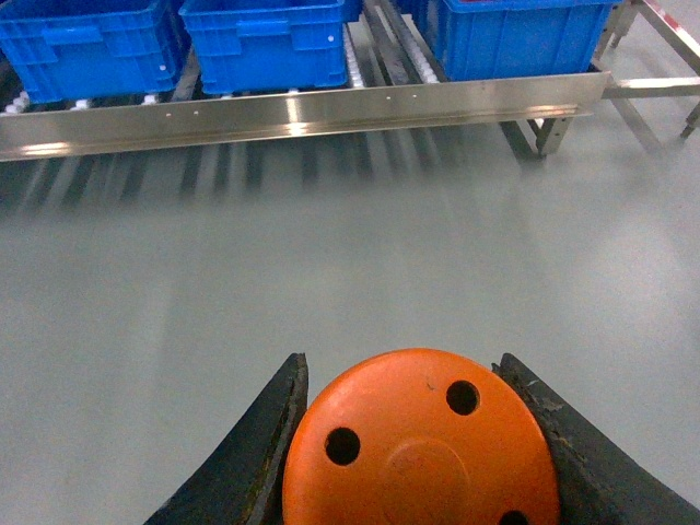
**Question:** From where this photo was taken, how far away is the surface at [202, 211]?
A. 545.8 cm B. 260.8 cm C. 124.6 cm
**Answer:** C

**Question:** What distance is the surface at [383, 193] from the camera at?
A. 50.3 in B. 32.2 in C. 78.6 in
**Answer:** A

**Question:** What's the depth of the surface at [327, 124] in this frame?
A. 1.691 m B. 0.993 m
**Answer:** B

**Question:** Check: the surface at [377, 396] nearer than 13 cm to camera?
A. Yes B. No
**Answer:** A

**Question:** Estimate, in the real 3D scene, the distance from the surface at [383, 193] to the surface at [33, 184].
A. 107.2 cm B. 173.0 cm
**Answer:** A

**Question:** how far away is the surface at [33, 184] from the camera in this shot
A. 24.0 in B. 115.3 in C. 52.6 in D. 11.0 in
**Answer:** C

